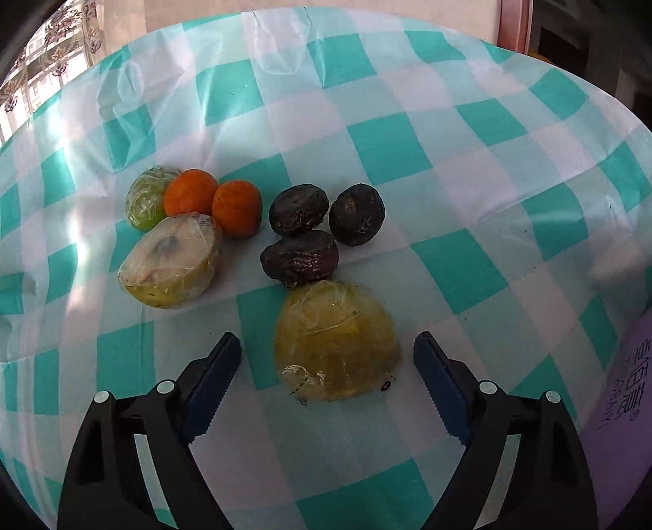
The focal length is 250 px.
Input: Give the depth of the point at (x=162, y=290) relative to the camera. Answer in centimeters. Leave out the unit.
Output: 10.2
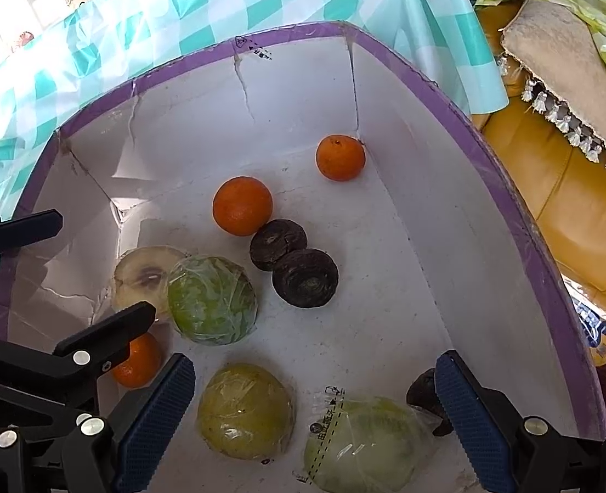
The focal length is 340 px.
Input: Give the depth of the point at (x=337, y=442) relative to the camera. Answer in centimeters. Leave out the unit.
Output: 13.7
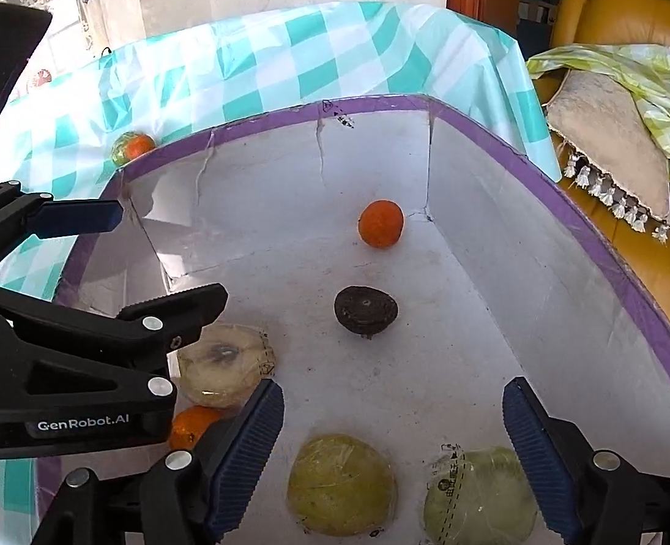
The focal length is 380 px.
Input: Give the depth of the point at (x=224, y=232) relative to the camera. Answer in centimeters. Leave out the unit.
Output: 30.1
